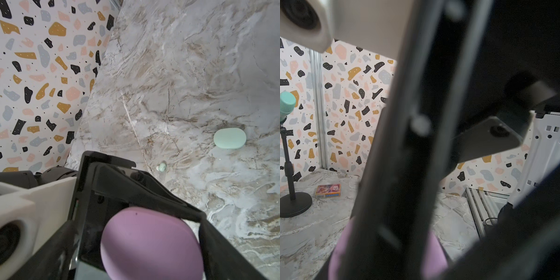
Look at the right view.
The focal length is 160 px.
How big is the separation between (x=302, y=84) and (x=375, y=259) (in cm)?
78.9

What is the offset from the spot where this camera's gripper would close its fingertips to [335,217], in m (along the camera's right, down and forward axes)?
(-0.249, 0.178, 0.357)

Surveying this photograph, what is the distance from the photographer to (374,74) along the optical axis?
0.685m

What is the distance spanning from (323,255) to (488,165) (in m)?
0.681

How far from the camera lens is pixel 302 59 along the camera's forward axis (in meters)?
0.589

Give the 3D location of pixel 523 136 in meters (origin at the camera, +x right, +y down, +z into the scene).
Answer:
(0.046, -0.001, 0.084)

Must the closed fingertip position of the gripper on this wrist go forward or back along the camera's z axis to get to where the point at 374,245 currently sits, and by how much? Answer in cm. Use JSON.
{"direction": "back", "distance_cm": 5.0}

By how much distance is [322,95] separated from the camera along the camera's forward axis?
0.692 meters

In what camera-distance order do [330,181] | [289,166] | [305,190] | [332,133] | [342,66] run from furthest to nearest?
[332,133], [342,66], [330,181], [305,190], [289,166]

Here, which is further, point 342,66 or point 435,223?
point 342,66

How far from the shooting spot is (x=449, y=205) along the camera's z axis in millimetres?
620

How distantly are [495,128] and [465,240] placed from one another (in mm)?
487

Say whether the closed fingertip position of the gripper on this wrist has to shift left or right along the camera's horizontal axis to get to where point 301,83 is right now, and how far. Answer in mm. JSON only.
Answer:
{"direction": "left", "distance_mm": 487}

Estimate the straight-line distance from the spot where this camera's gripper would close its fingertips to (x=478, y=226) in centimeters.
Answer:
53.7

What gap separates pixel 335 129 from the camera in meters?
0.742

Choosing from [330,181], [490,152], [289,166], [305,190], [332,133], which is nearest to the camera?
[490,152]

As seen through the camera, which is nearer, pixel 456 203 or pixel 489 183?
pixel 456 203

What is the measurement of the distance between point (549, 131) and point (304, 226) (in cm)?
62.9

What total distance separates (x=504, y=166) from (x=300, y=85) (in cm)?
92.4

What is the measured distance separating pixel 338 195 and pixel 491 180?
65.2cm

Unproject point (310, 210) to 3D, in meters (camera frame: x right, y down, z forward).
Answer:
(-0.363, 0.220, 0.448)

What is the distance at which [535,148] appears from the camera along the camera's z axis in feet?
1.230

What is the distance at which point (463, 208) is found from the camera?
61.5cm

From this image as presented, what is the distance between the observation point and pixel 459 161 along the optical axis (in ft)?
0.406

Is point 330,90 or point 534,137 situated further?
point 330,90

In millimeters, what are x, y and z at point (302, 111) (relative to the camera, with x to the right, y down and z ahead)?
(-521, -121, 610)

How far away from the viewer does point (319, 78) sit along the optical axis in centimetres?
66.7
